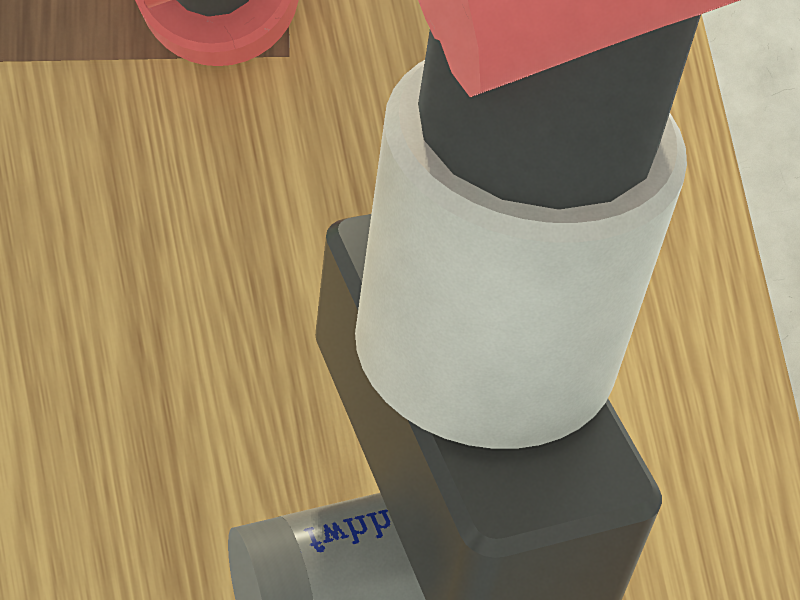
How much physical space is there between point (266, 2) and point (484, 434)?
1.753 ft

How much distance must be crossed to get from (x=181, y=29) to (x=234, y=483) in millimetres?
263

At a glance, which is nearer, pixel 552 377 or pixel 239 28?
pixel 552 377

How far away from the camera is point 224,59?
870 mm

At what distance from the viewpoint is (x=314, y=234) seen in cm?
87.3

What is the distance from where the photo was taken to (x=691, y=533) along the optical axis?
850 millimetres

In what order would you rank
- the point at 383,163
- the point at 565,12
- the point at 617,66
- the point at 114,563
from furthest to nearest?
1. the point at 114,563
2. the point at 383,163
3. the point at 617,66
4. the point at 565,12

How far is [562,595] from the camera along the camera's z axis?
1.271 ft

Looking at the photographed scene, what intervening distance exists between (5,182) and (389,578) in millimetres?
513

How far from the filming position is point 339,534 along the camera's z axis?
446mm

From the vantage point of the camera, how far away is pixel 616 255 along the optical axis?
33.1cm

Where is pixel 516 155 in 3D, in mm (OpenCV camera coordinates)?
(25, -31, 315)

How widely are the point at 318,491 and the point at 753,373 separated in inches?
10.29

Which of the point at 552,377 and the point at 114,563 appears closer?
the point at 552,377

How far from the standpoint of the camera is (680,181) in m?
0.34

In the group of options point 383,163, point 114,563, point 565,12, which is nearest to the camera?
point 565,12

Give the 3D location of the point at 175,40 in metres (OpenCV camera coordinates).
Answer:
(-0.129, -0.149, 0.854)

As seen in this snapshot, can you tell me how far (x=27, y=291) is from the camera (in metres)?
0.87

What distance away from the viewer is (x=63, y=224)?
873 millimetres

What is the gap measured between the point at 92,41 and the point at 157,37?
0.139 ft

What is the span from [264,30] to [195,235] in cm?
12.6

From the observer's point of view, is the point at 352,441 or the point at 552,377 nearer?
the point at 552,377

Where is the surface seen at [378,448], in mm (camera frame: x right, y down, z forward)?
(-6, 42, 416)
